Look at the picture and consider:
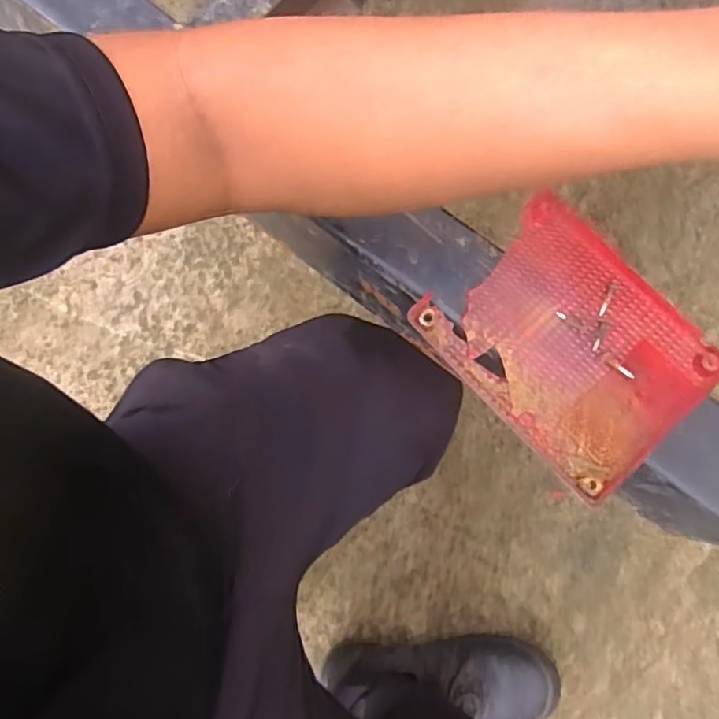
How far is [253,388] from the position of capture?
54.0 centimetres

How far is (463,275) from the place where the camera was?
37.5 centimetres

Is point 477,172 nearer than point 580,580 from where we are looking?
Yes

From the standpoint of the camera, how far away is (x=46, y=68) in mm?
221

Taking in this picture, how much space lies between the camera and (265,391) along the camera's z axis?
21.15 inches

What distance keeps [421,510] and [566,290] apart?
54.0 cm

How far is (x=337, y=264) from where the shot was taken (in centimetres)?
43.7

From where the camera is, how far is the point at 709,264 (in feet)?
3.00

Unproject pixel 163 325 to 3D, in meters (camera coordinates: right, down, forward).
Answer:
(-0.293, -0.052, 0.899)

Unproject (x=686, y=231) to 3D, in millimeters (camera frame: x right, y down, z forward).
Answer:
(501, -198, 915)

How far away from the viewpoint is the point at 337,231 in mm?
384

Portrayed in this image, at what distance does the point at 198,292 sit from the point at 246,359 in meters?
0.37

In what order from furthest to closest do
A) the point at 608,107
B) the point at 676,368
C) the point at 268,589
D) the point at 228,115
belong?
1. the point at 268,589
2. the point at 676,368
3. the point at 228,115
4. the point at 608,107

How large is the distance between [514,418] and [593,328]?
75mm

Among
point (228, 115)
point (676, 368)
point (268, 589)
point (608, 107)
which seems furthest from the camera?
point (268, 589)

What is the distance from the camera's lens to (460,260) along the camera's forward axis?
37.9cm

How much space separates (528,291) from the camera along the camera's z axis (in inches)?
14.80

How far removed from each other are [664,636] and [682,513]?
55.2cm

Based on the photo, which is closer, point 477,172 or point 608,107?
point 608,107

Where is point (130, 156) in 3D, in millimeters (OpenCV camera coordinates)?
(-90, -79, 230)

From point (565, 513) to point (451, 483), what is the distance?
0.16 metres

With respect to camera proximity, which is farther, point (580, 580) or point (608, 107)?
point (580, 580)

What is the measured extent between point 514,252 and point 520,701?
617mm
